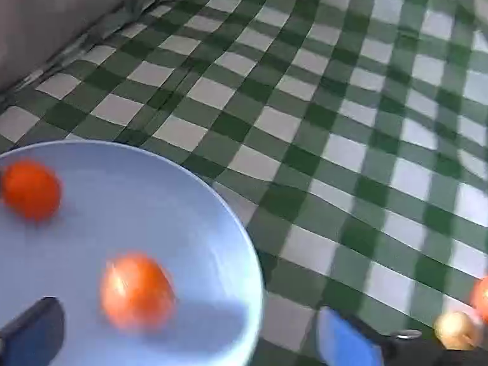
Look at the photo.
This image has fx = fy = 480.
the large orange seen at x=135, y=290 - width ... 3.6 centimeters
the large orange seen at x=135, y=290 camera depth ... 22.3 centimeters
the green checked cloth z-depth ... 44.8 centimeters
